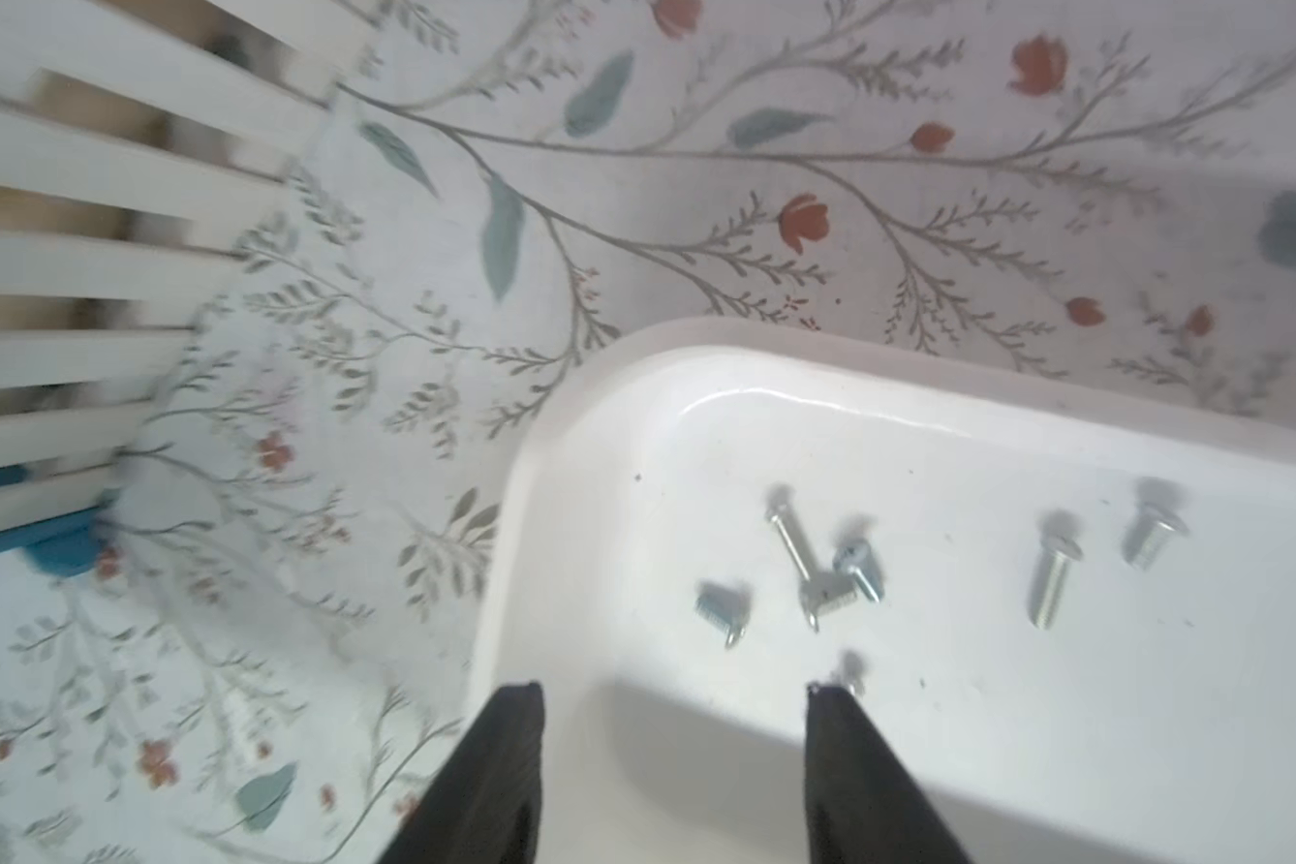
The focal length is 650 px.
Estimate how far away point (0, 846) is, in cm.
27.3
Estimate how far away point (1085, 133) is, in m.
0.180
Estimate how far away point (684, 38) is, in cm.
20.4
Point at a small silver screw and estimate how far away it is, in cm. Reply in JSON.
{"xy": [1061, 551], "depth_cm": 17.6}
